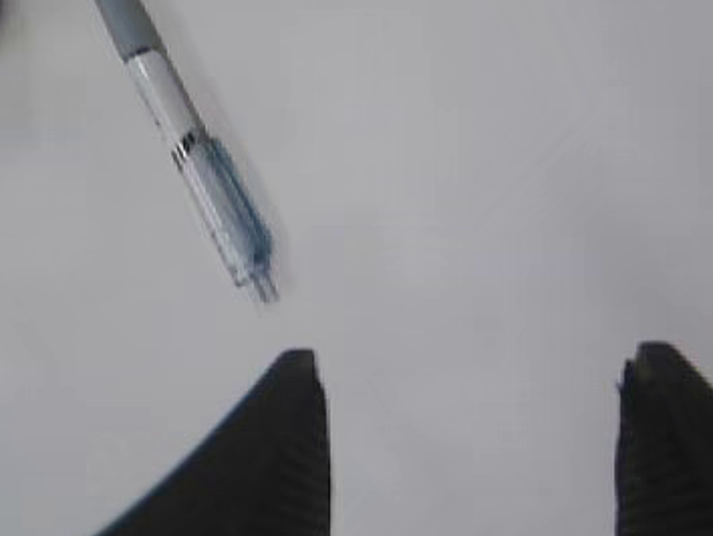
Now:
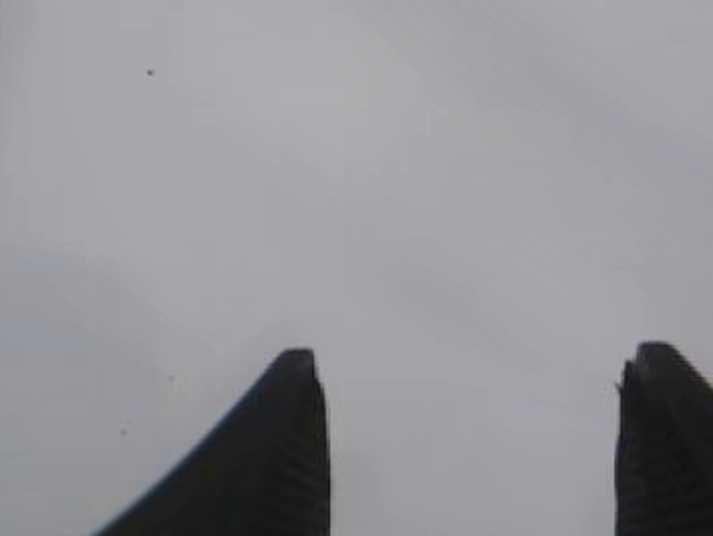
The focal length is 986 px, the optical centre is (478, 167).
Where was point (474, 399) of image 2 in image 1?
out of view
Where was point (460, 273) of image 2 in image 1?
out of view
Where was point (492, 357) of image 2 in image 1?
out of view
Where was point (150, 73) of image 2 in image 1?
out of view
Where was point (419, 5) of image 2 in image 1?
out of view
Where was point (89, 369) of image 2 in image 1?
out of view
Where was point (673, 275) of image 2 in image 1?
out of view
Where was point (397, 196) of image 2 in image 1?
out of view
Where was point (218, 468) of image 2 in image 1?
on the gripper
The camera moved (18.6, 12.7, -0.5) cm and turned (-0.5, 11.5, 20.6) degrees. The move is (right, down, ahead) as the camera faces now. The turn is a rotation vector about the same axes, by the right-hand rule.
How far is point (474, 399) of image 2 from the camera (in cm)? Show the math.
In image 1: out of view, so can't triangulate
Depth ≈ 32.7 cm
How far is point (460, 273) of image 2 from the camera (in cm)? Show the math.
In image 1: out of view, so can't triangulate
Depth ≈ 32.4 cm
